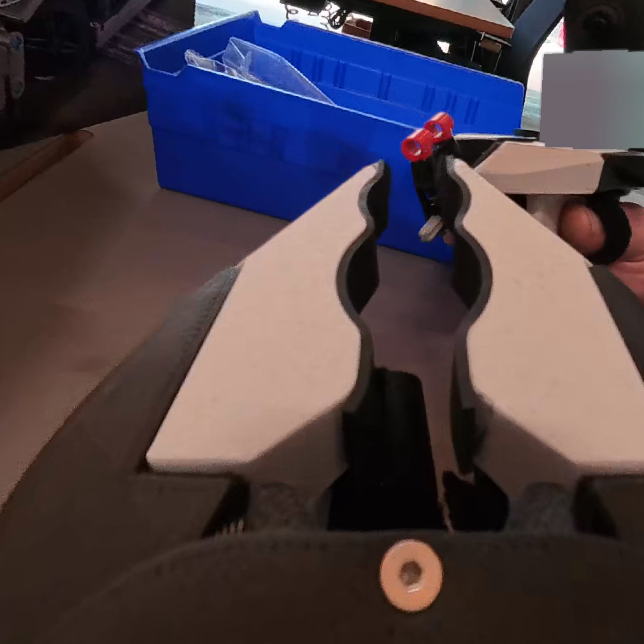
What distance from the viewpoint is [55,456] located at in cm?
7.5

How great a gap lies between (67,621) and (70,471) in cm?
1.9

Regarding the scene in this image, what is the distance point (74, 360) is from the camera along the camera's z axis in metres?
0.277

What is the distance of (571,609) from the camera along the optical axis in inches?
1.95

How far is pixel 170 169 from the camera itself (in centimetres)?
38.5

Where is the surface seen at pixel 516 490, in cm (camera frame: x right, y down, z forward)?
(2.7, 2.2, 7.3)

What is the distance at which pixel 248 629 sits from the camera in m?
0.054

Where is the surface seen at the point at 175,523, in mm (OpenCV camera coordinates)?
(-15, 21, 66)

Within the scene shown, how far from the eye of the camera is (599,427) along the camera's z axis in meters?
0.065

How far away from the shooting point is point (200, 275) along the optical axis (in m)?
0.333

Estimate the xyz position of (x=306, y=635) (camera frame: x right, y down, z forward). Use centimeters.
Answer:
(0.0, 2.6, 5.3)

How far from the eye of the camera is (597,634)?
4.8 centimetres

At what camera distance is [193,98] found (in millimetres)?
335
